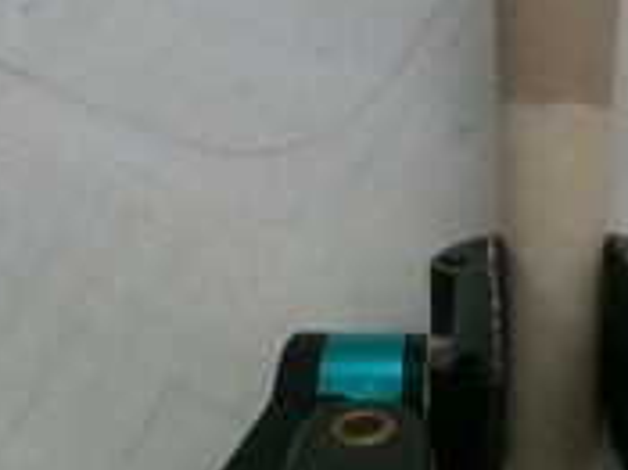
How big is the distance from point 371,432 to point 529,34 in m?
0.05

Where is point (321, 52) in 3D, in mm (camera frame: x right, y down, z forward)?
(2, -32, 139)

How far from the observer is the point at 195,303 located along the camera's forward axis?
129 millimetres

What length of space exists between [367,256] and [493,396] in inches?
2.12

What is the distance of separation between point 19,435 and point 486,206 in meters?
0.08

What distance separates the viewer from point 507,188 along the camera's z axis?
3.73 inches

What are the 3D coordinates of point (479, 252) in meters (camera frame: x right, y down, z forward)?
(0.020, 0.002, 0.093)

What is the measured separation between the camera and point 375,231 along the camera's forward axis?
123 millimetres

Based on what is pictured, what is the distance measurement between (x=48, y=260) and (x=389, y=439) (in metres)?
0.09

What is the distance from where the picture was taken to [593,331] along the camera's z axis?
8.9 cm

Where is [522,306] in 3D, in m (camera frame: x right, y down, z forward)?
(0.025, 0.009, 0.091)

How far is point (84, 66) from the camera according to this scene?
0.16 meters

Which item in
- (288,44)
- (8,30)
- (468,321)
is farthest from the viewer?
(8,30)

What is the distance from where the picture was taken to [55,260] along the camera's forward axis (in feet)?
0.46

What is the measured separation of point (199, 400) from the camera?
122 millimetres

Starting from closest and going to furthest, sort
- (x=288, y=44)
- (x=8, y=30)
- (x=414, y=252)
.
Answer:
(x=414, y=252)
(x=288, y=44)
(x=8, y=30)

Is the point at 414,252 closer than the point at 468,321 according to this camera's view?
No

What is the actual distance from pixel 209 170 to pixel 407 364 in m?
0.07

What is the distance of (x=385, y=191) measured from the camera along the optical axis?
0.12 meters

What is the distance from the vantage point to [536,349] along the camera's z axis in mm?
89

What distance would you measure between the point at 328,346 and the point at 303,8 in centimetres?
7.8

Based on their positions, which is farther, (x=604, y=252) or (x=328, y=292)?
(x=328, y=292)

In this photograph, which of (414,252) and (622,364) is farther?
(414,252)
